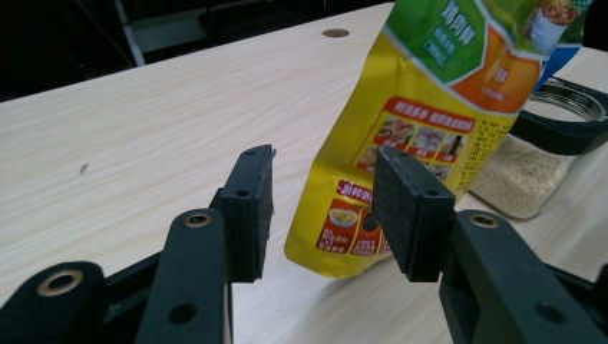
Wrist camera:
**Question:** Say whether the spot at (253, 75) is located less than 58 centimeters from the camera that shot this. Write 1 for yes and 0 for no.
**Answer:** 1

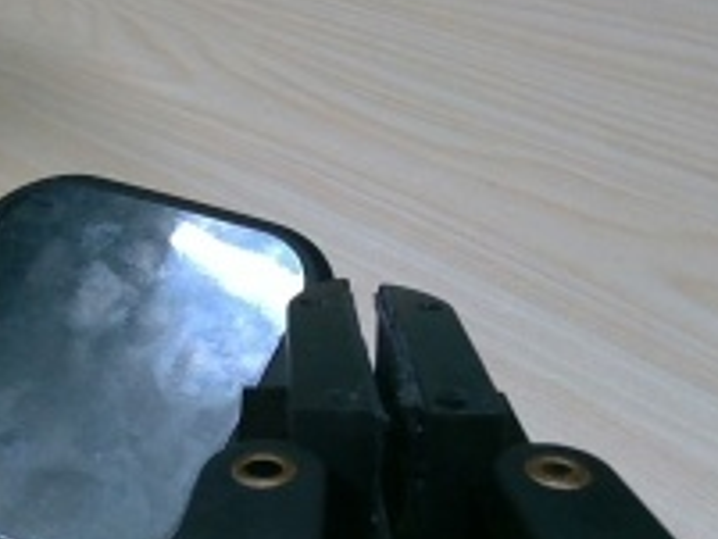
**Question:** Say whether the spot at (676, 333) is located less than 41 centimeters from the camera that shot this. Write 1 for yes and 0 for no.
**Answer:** 1

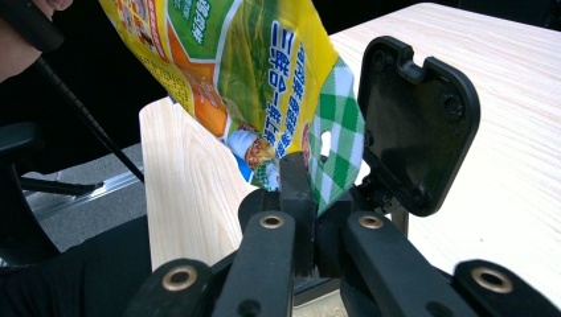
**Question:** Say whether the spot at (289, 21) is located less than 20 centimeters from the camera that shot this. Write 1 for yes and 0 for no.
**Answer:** 1

